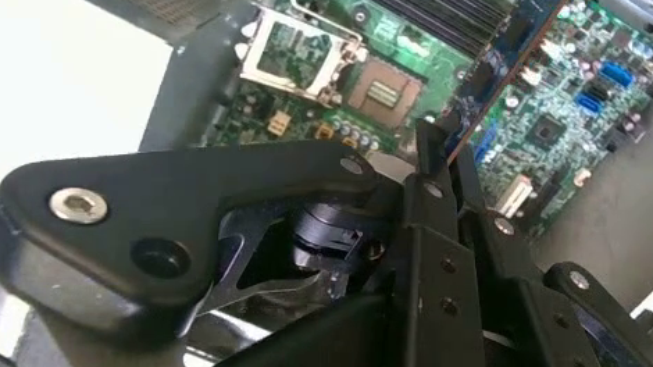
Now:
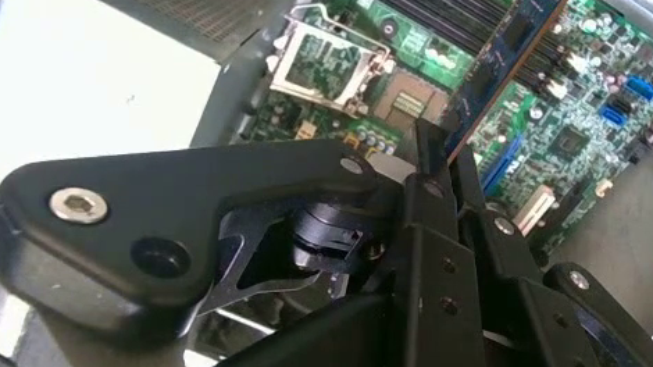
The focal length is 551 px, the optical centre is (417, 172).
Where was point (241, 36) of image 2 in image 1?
[198, 19]
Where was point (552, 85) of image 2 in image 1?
[526, 72]
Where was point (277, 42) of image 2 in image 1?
[245, 29]
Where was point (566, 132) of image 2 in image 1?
[542, 121]
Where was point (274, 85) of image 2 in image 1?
[244, 74]
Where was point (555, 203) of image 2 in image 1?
[532, 193]
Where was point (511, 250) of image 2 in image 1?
on the gripper
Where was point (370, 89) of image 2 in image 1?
[343, 78]
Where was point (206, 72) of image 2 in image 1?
[156, 54]
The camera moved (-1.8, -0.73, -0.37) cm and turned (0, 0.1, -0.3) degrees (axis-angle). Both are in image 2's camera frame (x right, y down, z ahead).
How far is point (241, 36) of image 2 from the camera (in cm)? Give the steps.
In image 1: (198, 19)
Lens distortion: small
With the camera's turn undone = (198, 19) rotated by (0, -0.1, 0.3) degrees = (198, 18)
Disparity in x = 198 - 241 = -43 px
Pixels from centre = 198 - 417 = -219 px
Depth = (focal length × move right - pixels from centre × move ahead) / disparity = (551 × (-1.8) - (-219) × (-0.37)) / (-43) = (-991.8 - 81.03) / (-43) = -1072.83 / (-43) = 24.9 cm
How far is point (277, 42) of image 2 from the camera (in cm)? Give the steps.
In image 1: (245, 29)
Lens distortion: small
With the camera's turn undone = (245, 29) rotated by (0, -0.1, 0.3) degrees = (245, 28)
Disparity in x = 245 - 277 = -32 px
Pixels from centre = 245 - 417 = -172 px
Depth = (focal length × move right - pixels from centre × move ahead) / disparity = (551 × (-1.8) - (-172) × (-0.37)) / (-32) = (-991.8 - 63.64) / (-32) = -1055.44 / (-32) = 33.0 cm
